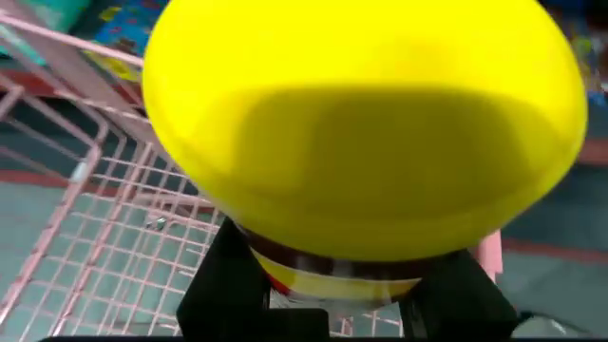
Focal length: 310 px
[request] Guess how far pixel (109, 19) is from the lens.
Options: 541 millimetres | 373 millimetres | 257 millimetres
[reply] 541 millimetres
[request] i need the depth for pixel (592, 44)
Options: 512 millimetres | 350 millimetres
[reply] 512 millimetres
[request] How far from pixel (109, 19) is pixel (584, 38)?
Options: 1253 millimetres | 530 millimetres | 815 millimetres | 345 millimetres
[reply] 815 millimetres
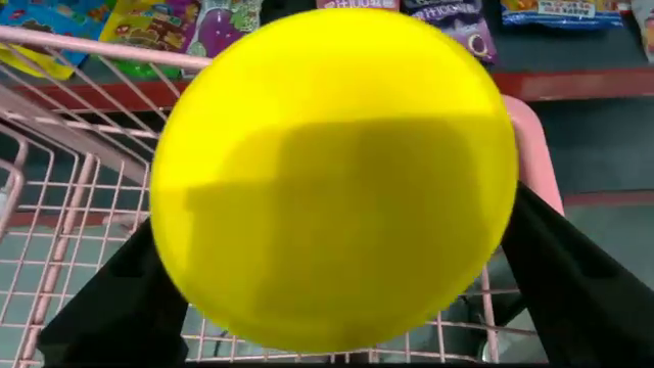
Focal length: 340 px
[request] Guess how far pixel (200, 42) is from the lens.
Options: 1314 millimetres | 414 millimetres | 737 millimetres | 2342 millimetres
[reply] 414 millimetres
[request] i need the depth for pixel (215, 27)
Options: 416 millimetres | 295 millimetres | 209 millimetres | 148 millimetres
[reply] 416 millimetres
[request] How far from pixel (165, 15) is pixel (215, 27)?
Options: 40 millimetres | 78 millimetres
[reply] 78 millimetres
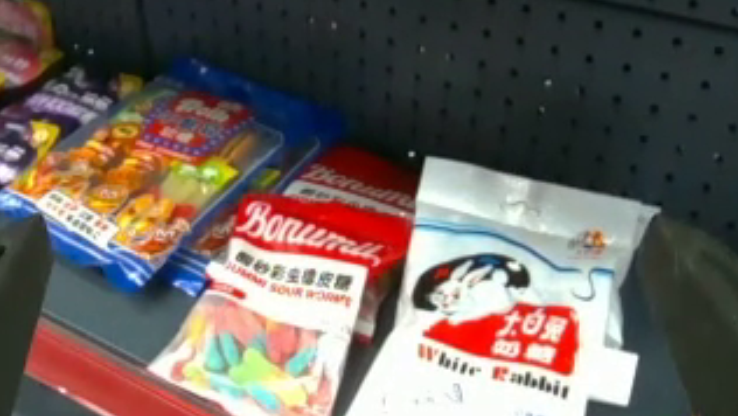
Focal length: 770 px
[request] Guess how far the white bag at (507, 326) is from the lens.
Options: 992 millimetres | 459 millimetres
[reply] 459 millimetres
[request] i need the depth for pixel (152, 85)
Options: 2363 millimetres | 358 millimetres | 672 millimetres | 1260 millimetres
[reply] 672 millimetres
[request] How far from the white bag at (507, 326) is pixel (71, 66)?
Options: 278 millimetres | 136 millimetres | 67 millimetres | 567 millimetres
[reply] 567 millimetres
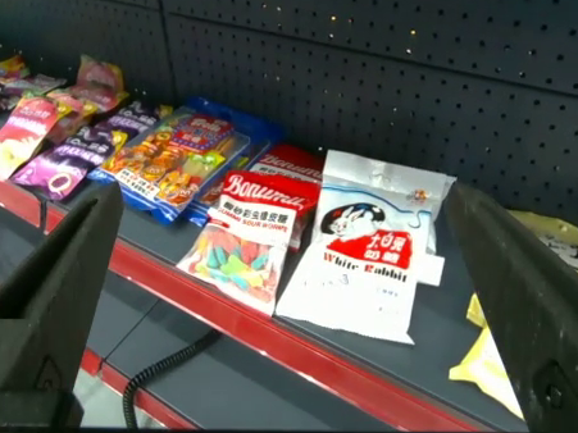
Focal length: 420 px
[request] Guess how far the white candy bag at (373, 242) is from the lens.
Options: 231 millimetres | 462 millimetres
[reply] 462 millimetres
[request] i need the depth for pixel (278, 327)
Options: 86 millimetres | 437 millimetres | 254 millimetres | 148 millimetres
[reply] 437 millimetres
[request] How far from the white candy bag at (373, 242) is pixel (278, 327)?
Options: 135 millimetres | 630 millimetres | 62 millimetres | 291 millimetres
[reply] 135 millimetres
